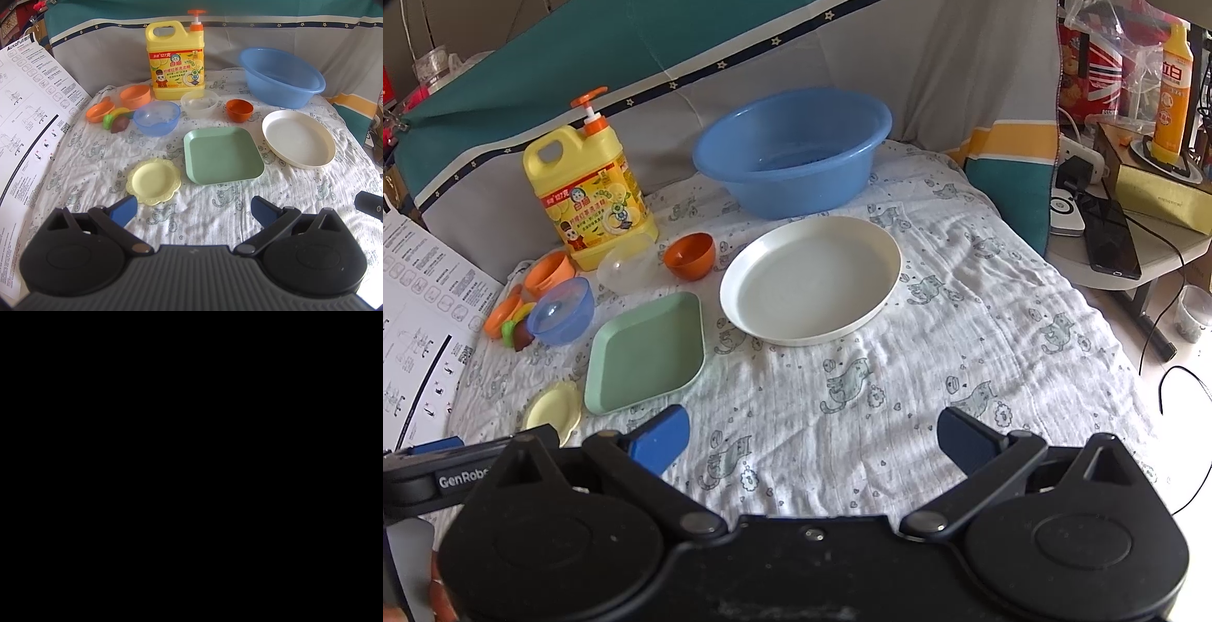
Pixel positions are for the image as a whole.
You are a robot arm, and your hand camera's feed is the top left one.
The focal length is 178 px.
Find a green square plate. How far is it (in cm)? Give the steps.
Position in the image: (223, 154)
Endpoints: (184, 158), (258, 151)
Size in pixels = √((258 − 184)² + (158 − 151)²) = 74 px
Real size ≈ 14.5 cm
Depth = focal length × real size ÷ size in pixels = 178 × 14.5 ÷ 74 = 34.9 cm
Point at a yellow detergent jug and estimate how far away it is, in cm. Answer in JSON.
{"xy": [176, 65], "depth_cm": 41.7}
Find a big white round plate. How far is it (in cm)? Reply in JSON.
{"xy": [298, 138], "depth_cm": 36.4}
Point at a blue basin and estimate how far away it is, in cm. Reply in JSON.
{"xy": [280, 76], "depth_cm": 53.7}
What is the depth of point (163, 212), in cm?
26.8
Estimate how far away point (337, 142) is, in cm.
35.0
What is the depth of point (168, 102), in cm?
40.8
